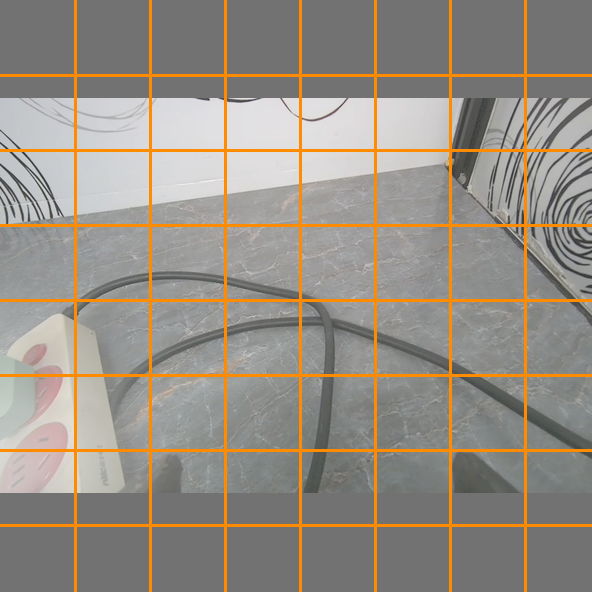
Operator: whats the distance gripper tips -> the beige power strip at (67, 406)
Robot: 0.164 m.
